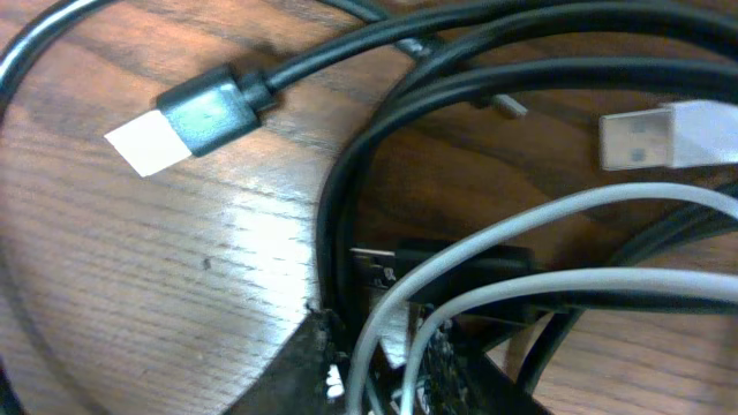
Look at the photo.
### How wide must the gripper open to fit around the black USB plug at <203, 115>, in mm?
16 mm or so.

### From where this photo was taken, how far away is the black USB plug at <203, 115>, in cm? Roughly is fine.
Around 9 cm.

